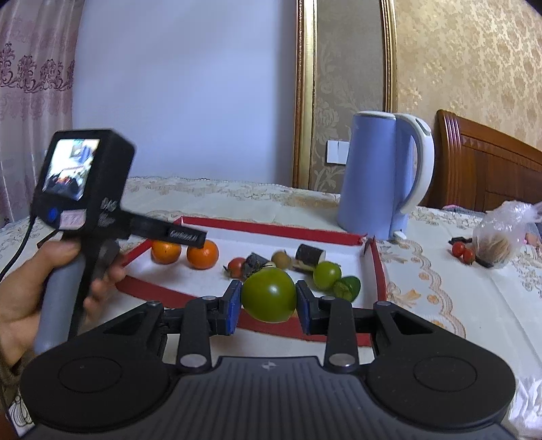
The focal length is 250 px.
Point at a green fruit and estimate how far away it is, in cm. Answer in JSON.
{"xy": [326, 272], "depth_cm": 29.4}
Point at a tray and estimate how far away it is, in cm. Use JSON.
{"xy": [166, 290], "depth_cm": 24.4}
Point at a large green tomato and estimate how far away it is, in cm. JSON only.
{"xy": [268, 292], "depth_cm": 12.4}
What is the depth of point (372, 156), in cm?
40.8
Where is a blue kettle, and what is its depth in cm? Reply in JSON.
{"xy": [381, 191], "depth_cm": 41.6}
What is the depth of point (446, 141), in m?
0.833
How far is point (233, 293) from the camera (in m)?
0.114
